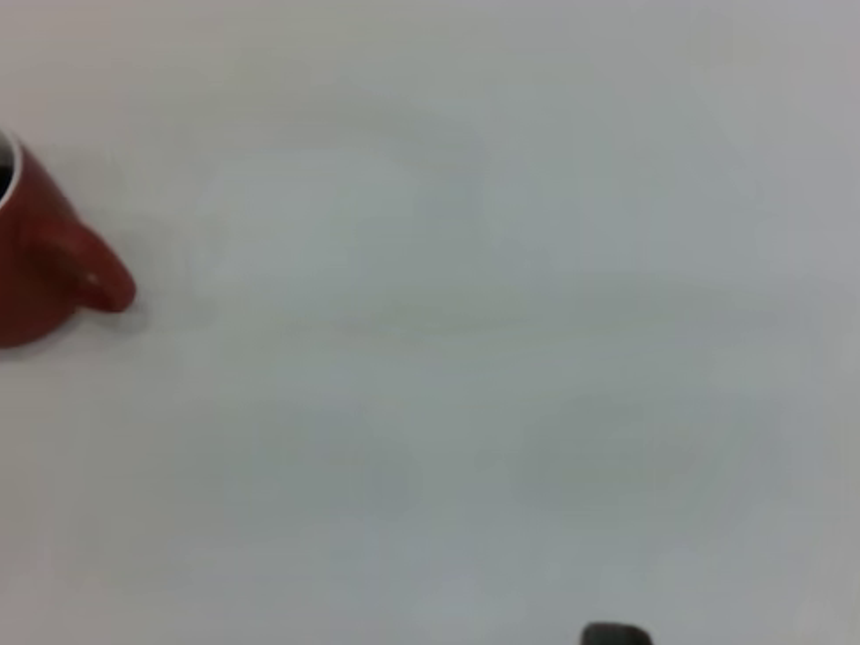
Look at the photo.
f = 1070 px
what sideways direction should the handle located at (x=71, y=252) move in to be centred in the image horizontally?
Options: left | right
right
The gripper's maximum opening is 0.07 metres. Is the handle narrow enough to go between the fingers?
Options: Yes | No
Yes
